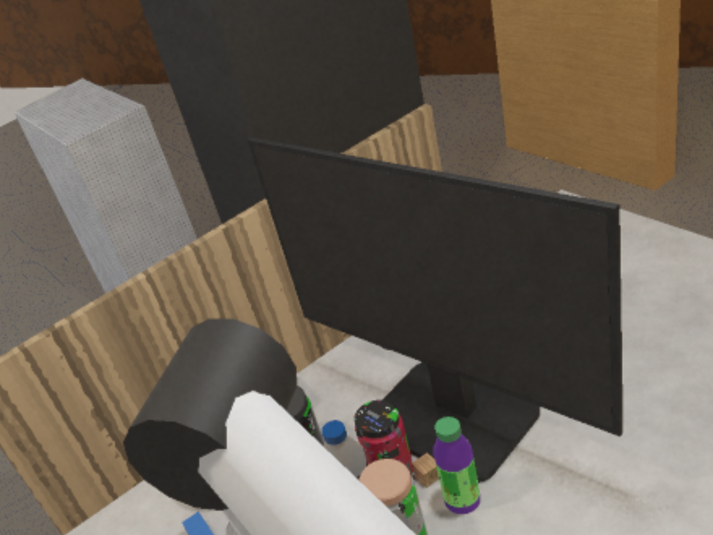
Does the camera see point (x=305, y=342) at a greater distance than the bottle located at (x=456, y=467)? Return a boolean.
true
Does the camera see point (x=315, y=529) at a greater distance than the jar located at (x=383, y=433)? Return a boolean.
false
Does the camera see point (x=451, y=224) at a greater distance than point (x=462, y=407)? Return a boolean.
false
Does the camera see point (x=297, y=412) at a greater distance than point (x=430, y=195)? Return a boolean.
true
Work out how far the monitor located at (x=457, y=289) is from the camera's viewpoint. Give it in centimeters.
99.8 centimeters
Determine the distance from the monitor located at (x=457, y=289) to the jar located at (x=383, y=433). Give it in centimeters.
21.4 centimeters
